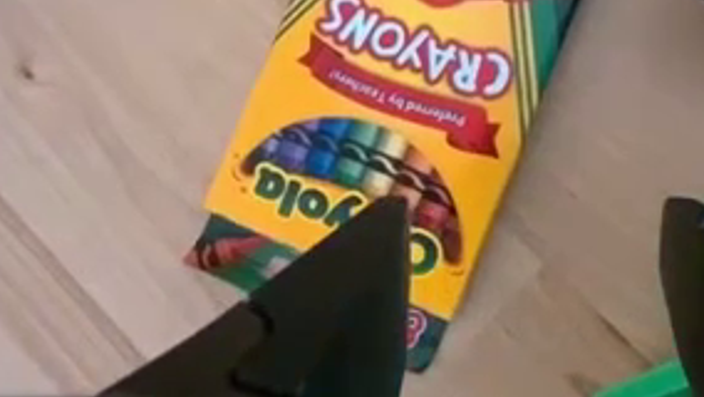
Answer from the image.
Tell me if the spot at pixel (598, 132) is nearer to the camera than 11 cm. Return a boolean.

False

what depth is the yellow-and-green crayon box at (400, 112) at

20.0 cm

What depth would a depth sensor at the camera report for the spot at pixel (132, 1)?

23.4 cm

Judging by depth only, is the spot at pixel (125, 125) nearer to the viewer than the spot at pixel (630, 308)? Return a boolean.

False

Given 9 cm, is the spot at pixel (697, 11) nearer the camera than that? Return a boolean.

False

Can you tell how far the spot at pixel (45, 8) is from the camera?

24.1 cm

